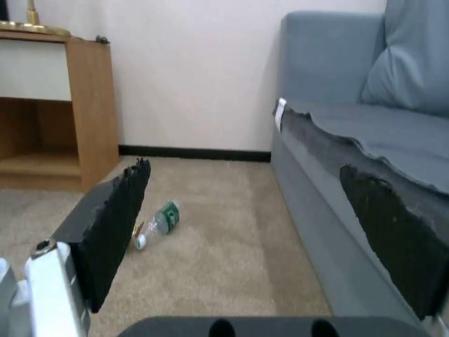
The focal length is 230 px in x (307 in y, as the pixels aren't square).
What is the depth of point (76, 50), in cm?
82.6
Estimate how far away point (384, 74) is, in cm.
91.6
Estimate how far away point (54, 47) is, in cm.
77.2
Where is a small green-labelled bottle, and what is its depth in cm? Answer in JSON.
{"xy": [162, 222], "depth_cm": 71.4}
